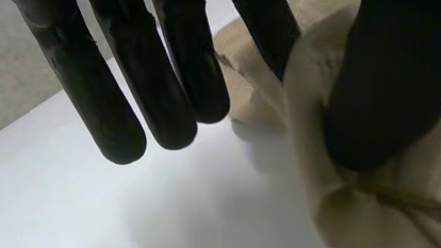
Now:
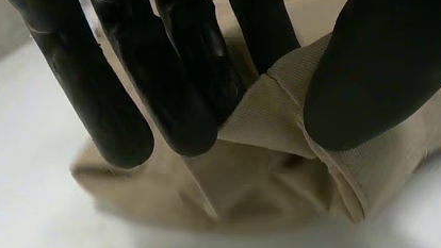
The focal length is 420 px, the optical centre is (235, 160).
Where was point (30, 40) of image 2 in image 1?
hidden
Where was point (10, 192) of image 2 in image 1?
out of view
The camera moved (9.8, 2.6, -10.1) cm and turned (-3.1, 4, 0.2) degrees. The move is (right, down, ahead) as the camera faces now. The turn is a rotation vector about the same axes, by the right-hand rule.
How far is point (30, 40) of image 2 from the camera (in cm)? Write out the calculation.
Same point in image 1: hidden, so can't triangulate
Estimated depth ≈ 67.5 cm
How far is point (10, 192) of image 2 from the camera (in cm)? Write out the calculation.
Same point in image 1: out of view, so can't triangulate
Estimated depth ≈ 29.9 cm
